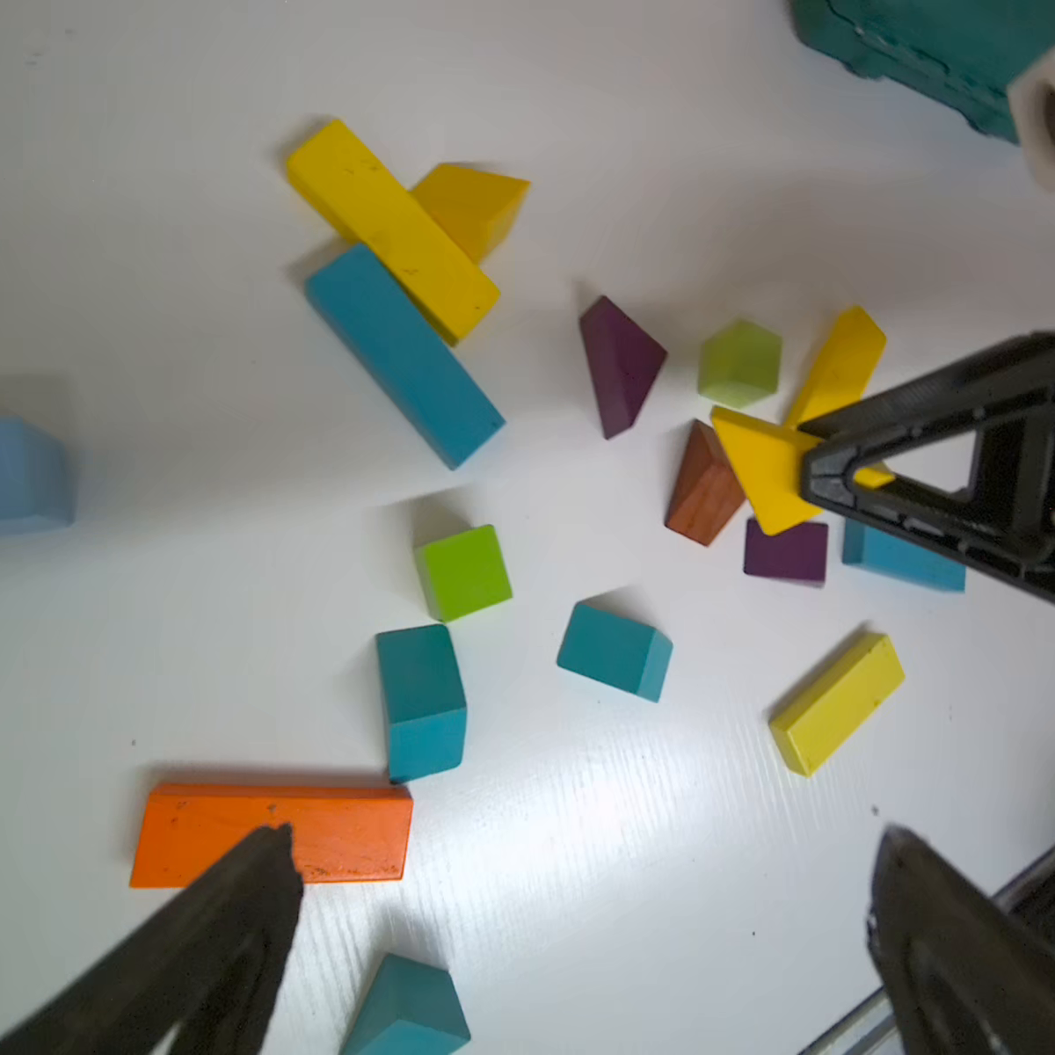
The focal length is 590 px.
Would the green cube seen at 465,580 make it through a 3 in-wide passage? yes
